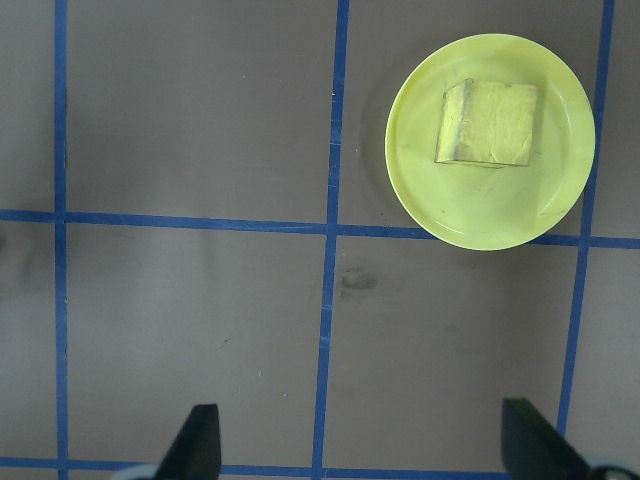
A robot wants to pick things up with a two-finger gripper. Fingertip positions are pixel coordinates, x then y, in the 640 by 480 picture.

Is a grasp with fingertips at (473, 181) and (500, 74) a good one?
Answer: Yes

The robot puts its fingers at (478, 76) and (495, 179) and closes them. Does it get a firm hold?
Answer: Yes

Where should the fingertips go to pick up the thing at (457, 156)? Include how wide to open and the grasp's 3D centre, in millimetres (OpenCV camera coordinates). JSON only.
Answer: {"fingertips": [[462, 75], [489, 179]], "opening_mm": 88, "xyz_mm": [127, -93, 386]}

